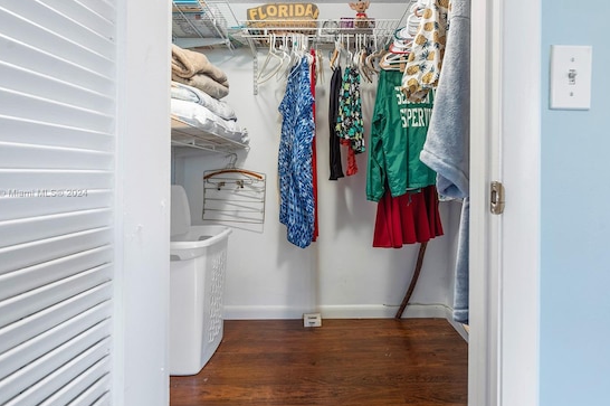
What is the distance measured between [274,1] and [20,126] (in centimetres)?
191

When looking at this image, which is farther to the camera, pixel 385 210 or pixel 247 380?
pixel 385 210

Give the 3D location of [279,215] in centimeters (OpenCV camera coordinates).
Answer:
(-15, 7, 190)

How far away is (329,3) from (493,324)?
2.00 meters

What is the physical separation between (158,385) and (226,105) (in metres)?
1.30

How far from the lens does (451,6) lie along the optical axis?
0.75 metres

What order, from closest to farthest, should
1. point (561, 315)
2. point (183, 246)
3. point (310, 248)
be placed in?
point (561, 315) → point (183, 246) → point (310, 248)

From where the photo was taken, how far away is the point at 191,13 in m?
1.51

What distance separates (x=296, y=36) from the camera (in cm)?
178

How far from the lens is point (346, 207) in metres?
2.05

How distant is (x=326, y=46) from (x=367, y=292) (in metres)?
1.60

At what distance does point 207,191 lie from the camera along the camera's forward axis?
206 cm

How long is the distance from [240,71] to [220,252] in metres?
1.15

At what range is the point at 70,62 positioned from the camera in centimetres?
45

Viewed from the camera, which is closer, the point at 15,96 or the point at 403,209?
the point at 15,96

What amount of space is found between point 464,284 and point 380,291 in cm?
137

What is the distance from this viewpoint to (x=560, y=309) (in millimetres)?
559

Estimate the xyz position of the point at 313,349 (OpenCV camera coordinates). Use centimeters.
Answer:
(4, 76, 166)

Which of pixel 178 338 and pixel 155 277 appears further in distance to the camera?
pixel 178 338

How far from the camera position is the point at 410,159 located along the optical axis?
1662 mm

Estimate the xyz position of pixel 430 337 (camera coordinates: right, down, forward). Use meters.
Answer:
(0.70, 0.74, 1.79)

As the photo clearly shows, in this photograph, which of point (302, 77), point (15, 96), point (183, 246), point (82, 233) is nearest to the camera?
point (15, 96)

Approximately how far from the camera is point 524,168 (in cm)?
54
